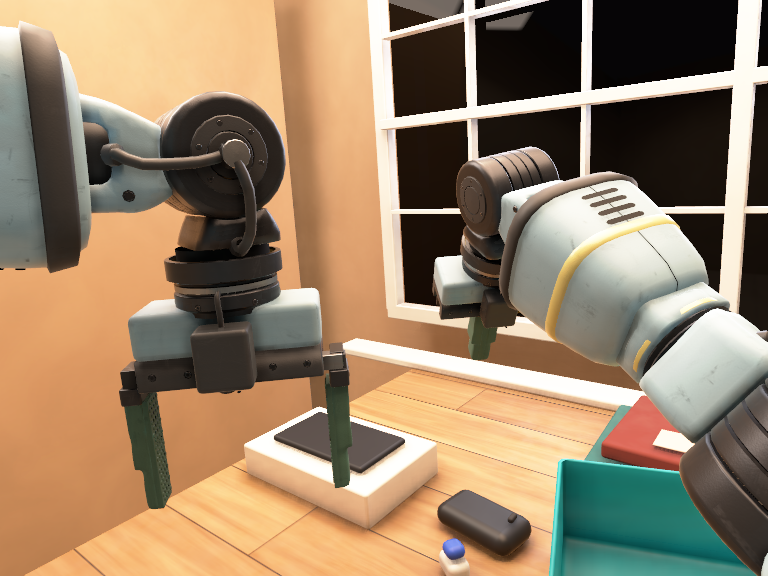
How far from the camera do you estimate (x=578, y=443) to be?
102.5 centimetres

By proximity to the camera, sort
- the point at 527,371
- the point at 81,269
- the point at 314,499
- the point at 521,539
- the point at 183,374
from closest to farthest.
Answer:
the point at 183,374 → the point at 521,539 → the point at 314,499 → the point at 527,371 → the point at 81,269

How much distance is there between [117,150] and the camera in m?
0.267

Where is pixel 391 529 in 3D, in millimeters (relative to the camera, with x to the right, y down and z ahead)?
(11, 358, 812)

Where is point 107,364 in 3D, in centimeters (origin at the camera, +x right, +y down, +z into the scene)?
(-78.2, 21.6, 155.1)

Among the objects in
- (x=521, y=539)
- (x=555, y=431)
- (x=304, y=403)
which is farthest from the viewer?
(x=304, y=403)

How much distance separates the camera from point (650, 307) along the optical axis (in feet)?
1.118

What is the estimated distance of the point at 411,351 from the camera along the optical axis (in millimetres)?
1528

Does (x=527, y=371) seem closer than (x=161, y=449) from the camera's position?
No

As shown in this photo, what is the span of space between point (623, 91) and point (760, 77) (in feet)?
0.844

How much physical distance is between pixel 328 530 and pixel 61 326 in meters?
1.028

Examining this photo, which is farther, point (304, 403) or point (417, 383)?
point (304, 403)

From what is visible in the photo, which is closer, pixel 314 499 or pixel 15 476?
pixel 314 499

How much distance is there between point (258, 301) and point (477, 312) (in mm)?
292

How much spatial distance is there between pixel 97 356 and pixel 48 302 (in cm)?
20.0

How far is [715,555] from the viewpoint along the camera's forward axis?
632 millimetres

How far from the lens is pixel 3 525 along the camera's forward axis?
54.38 inches

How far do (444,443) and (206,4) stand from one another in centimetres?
149.7

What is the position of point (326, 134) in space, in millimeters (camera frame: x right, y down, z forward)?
(-221, -590, 2106)

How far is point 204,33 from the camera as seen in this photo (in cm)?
170.1

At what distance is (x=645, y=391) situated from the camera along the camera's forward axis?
0.335m

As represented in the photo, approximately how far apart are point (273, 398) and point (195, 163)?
185.1cm

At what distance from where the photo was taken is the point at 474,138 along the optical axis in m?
1.513
